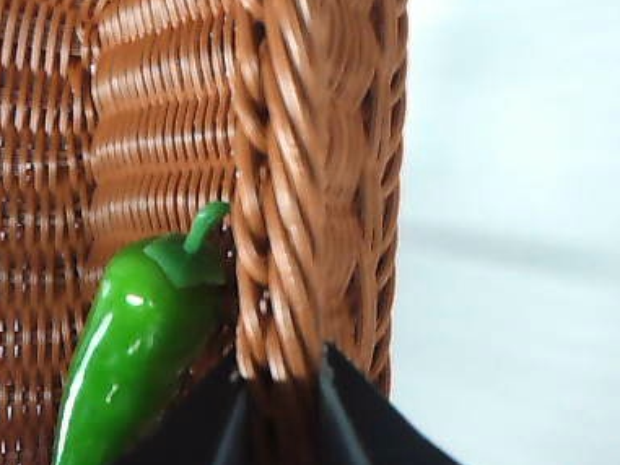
**Does the basket at (28, 163) appear closer to the camera than the green pepper at (132, 358) in this picture? Reply YES or NO.**
NO

**Does the spot at pixel (17, 402) appear closer to the camera than the spot at pixel (500, 194) in this picture? Reply YES or NO.**
YES

**Does the spot at pixel (223, 93) appear closer to the camera than the spot at pixel (493, 213) in this picture? Reply YES or NO.**
YES

**Does the spot at pixel (392, 244) appear closer to the camera than the spot at pixel (549, 335) in this picture? Reply YES or NO.**
YES

**Guess how far the spot at pixel (588, 265) is from the lens. Reply in plain English.**
About 28.0cm.

